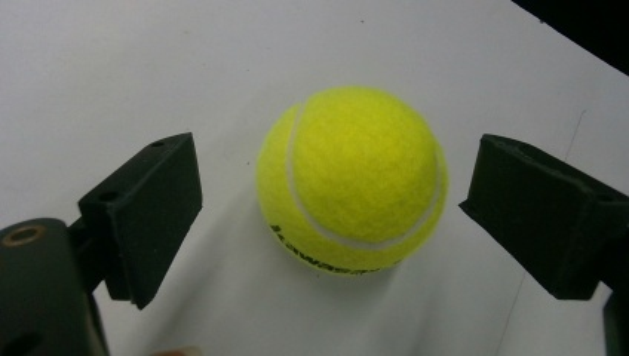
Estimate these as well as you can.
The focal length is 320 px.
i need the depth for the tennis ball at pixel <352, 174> 8.7 centimeters
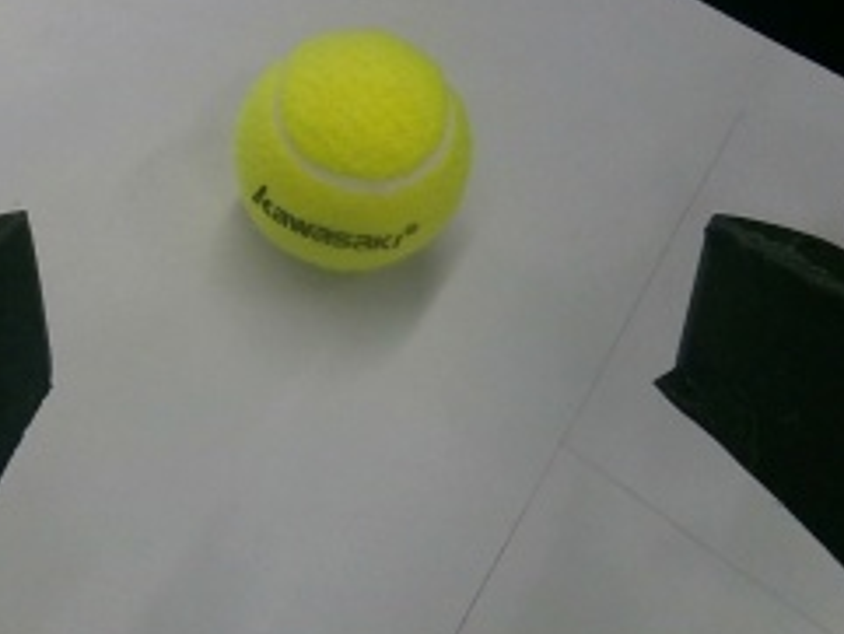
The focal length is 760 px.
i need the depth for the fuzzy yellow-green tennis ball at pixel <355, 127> 18.9 centimeters
